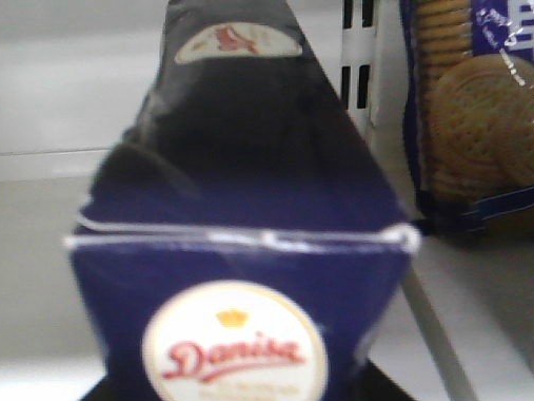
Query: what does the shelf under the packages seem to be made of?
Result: white painted metal
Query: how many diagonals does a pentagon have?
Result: a pentagon has five diagonals.
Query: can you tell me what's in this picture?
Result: a dark blue danisa box sits on a white shelf, with part of a blue biscuit packet showing at the upper right.
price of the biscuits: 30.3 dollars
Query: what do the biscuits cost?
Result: the biscuits cost 30.3 dollars.
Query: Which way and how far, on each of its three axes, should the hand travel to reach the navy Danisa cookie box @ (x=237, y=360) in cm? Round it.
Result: 0 cm to the left, 4 cm up, 5 cm back
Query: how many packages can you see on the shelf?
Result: two
